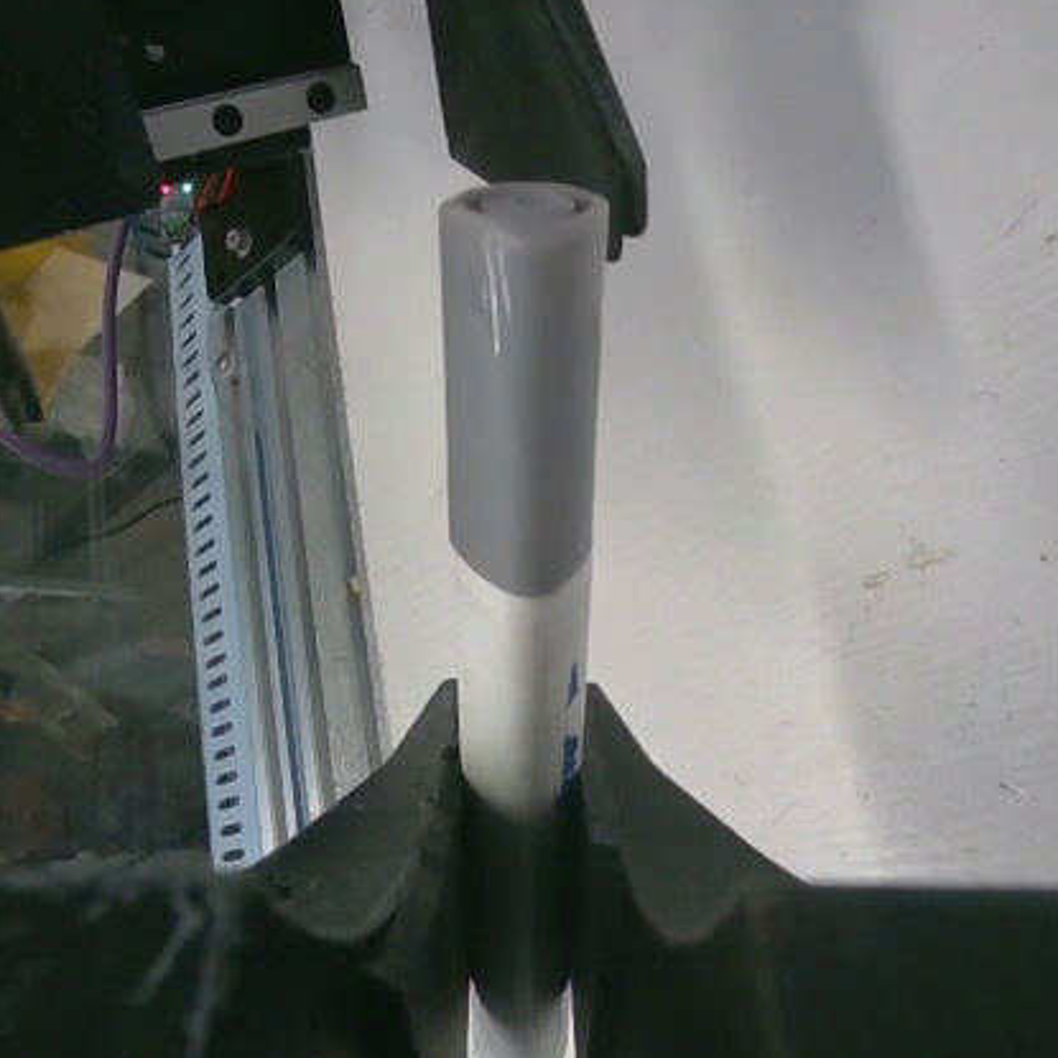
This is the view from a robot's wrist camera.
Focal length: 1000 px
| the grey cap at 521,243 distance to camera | 0.067 metres. |
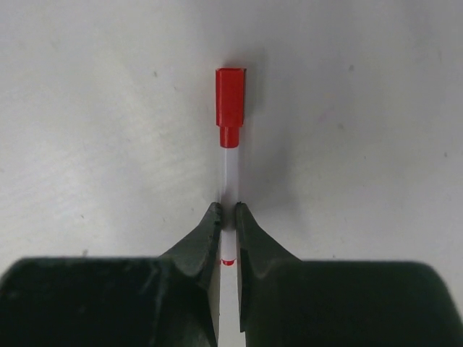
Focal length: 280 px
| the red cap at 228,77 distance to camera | 0.114 metres. |
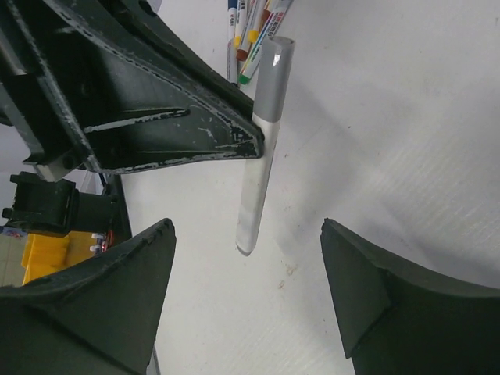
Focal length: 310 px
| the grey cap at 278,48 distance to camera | 0.107 metres. |
